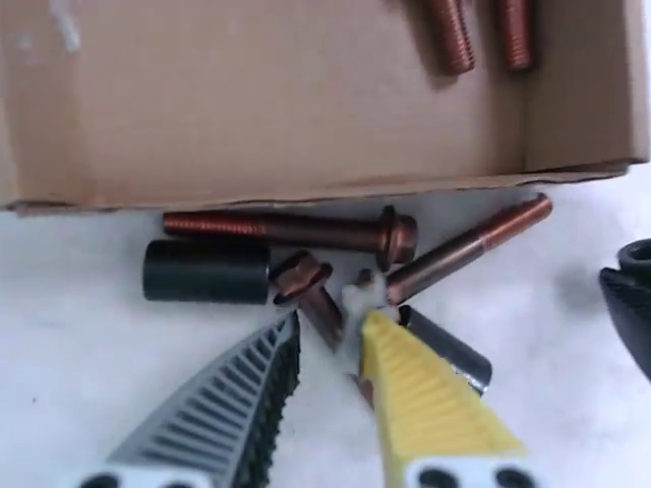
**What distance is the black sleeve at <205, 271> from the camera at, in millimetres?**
142 millimetres.

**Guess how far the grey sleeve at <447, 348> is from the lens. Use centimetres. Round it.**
15 centimetres.

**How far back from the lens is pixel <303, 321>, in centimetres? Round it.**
16 centimetres.

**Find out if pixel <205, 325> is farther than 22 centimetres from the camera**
No.

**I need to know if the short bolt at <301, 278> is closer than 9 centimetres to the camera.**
No.

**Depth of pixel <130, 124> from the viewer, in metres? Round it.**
0.15 metres.

